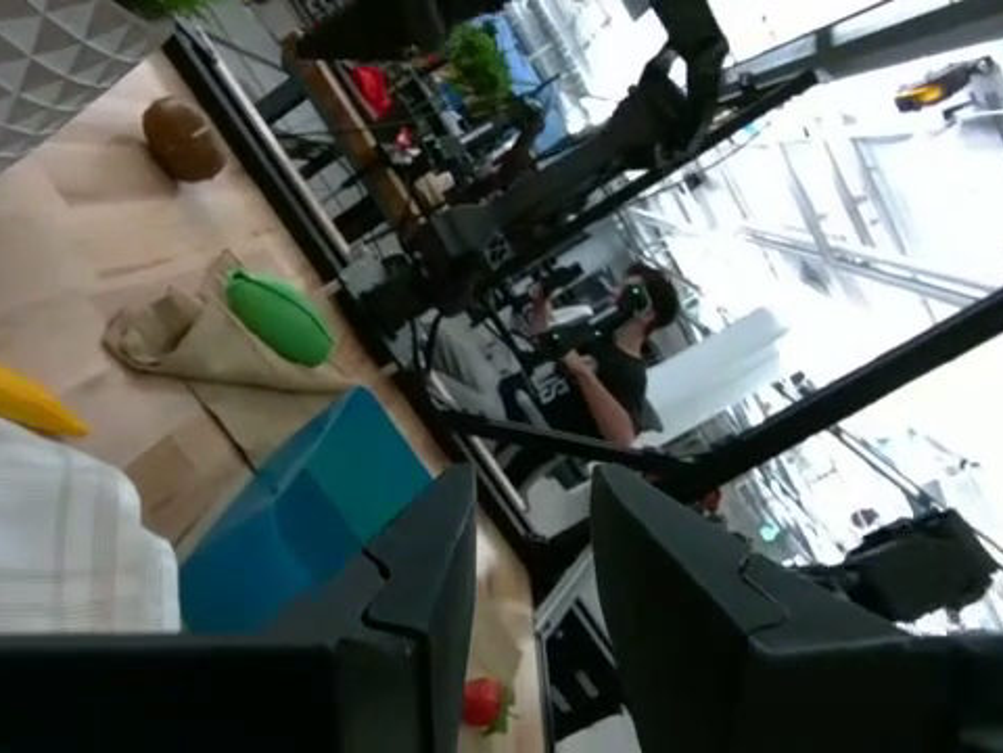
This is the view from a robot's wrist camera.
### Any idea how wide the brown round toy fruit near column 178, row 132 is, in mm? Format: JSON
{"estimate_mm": 46}

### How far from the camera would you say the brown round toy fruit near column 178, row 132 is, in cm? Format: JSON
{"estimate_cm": 49.6}

